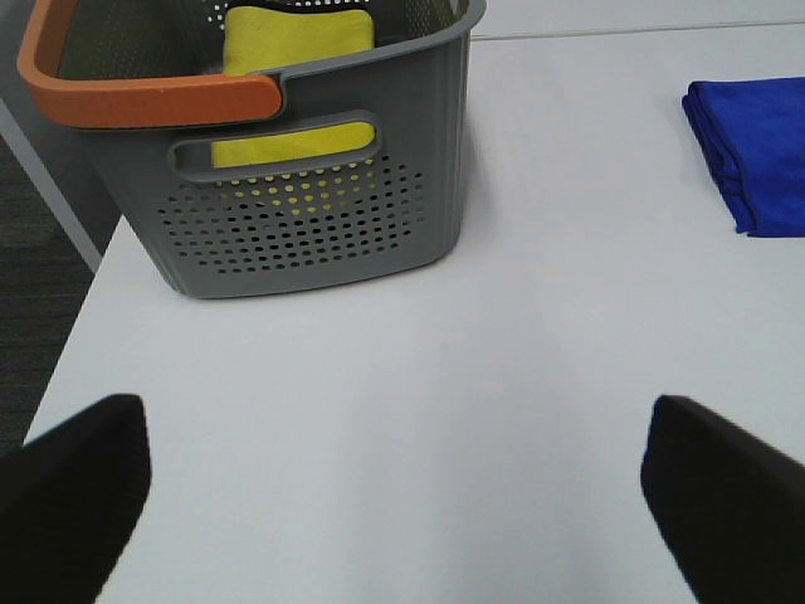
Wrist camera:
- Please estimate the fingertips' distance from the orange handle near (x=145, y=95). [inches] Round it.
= 10
